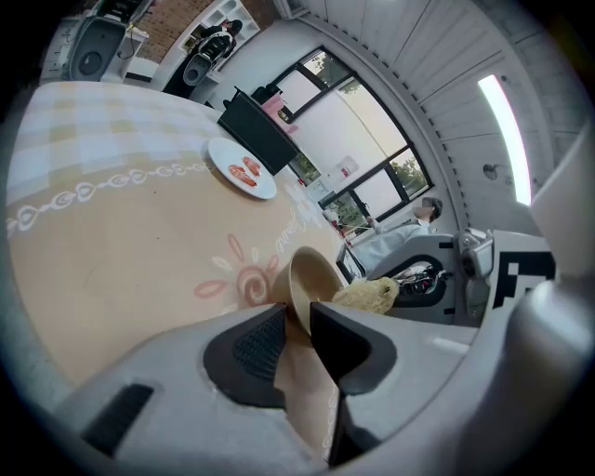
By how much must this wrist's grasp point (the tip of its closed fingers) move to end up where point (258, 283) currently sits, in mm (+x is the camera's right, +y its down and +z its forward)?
(-50, -1, 33)

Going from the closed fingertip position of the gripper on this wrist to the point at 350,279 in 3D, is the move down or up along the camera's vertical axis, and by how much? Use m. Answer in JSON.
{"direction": "down", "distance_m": 0.074}

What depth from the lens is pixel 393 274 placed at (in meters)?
0.144

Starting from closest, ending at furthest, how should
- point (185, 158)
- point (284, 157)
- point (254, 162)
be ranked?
point (185, 158)
point (254, 162)
point (284, 157)

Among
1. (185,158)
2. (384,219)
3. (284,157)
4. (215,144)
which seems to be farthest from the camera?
(384,219)

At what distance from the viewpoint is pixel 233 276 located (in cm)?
12.4

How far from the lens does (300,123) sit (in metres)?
2.267

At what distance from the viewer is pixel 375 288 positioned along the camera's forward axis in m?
0.127

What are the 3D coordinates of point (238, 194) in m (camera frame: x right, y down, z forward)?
(-0.088, -0.059, 0.196)

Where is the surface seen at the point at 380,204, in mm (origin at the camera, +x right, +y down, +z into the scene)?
(1671, -597, 2569)

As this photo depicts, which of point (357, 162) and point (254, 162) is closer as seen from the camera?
point (254, 162)

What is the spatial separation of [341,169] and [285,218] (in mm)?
2075

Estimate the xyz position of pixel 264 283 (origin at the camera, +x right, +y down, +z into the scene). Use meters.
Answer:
(-0.037, 0.054, 0.149)

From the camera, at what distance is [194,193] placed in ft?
0.433

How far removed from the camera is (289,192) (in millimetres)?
383

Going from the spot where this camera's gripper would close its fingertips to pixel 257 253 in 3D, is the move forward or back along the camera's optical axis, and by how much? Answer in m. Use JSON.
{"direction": "forward", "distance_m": 0.057}

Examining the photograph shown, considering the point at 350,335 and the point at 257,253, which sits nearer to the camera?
the point at 350,335

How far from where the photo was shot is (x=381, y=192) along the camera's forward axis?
2.470 m

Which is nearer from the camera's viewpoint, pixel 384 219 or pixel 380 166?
pixel 380 166

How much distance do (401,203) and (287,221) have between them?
3.056m

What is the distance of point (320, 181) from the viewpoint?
81.39 inches

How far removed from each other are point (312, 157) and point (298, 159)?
0.278 metres

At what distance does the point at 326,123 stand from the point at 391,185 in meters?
1.715

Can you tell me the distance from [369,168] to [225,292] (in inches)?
116.30

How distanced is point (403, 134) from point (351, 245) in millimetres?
2410

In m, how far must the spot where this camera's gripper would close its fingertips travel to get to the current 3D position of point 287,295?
0.018

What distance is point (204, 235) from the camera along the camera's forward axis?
0.394 feet
